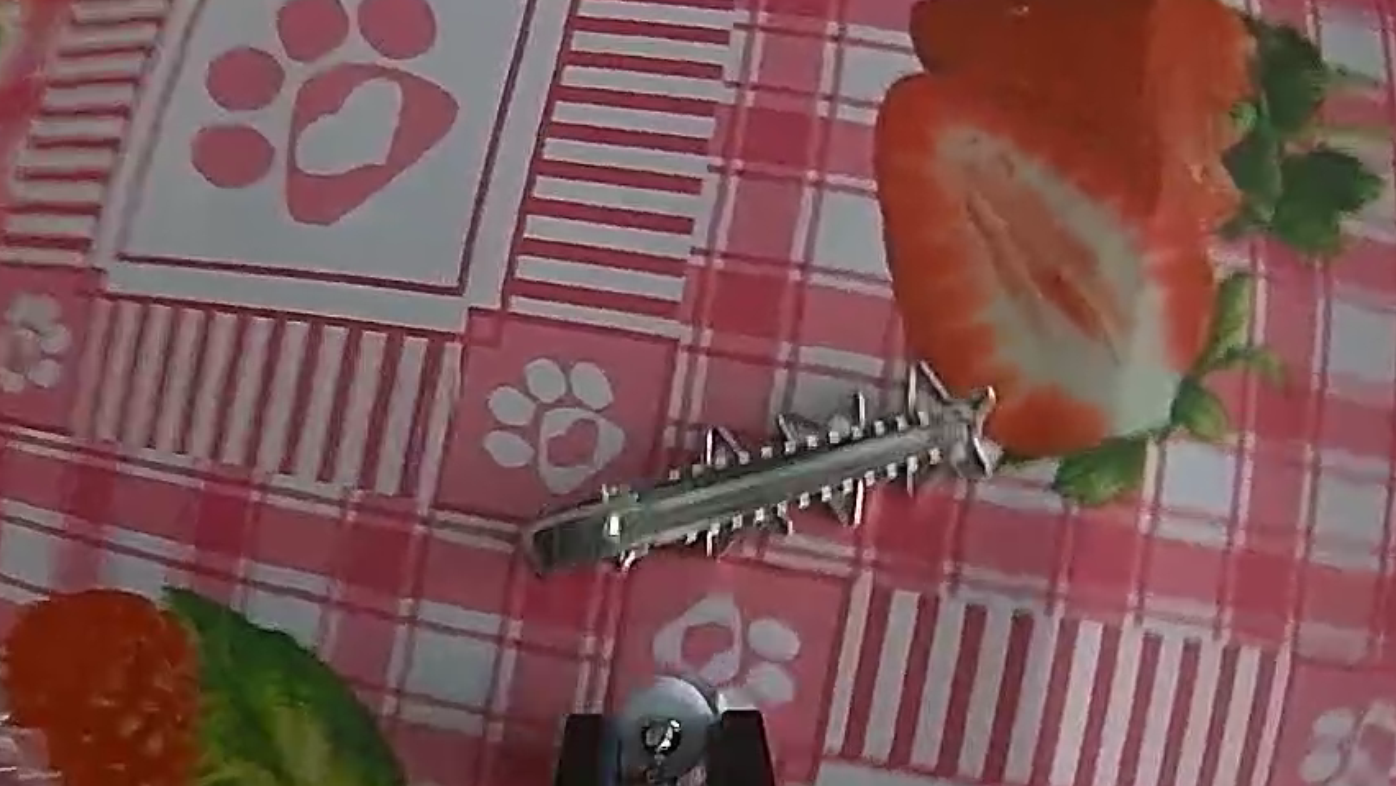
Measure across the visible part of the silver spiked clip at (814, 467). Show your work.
Real span ≈ 6.5 cm
Opposite edges: (529, 557), (986, 414)
Apparent span = √((986 - 529)² + (557 - 414)²) = 479 px
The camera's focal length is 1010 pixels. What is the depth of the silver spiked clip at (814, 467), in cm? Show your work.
Depth = focal length × real span / apparent span = 1010 × 6.5 / 479 = 13.7 cm
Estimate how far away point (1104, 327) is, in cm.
13.0
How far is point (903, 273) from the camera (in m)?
0.134
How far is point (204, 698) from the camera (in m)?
0.141
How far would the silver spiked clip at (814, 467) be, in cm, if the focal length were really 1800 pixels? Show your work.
Depth = focal length × real span / apparent span = 1800 × 6.5 / 479 = 24.4 cm
